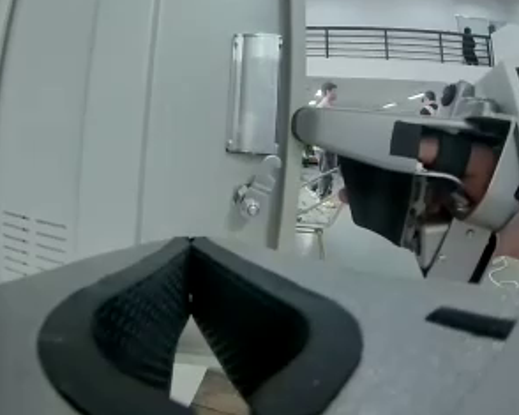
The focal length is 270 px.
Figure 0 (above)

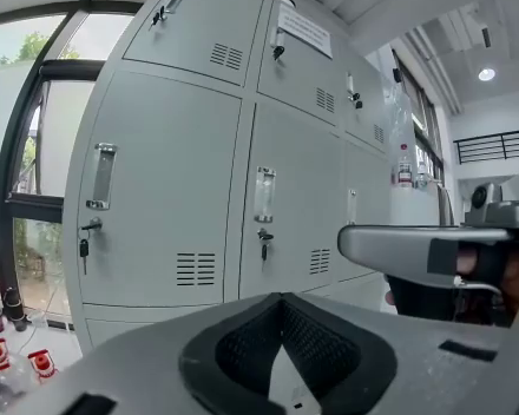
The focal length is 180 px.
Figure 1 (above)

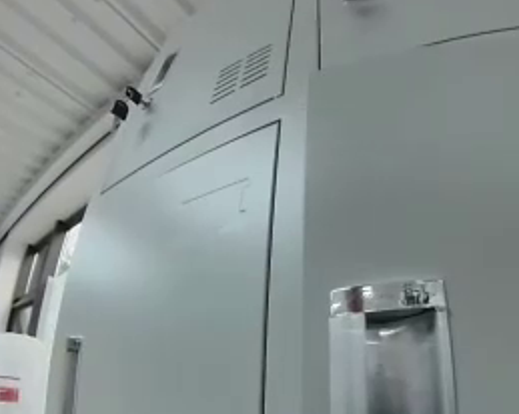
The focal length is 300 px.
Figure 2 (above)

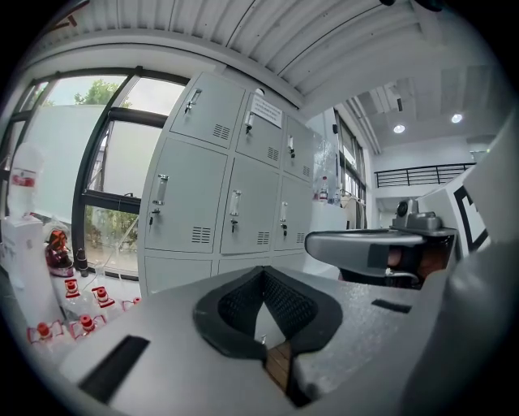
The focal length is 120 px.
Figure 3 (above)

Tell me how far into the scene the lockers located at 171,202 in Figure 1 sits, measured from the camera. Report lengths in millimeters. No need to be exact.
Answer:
292 mm
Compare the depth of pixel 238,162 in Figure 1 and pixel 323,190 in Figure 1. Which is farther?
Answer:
Pixel 323,190 in Figure 1
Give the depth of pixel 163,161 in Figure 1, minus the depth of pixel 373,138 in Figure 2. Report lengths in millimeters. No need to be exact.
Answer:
119 mm
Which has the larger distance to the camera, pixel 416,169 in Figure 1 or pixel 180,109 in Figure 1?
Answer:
Pixel 416,169 in Figure 1
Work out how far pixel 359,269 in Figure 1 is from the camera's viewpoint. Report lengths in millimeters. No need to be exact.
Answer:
495 mm
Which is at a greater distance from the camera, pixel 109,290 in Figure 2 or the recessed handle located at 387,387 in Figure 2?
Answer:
Pixel 109,290 in Figure 2
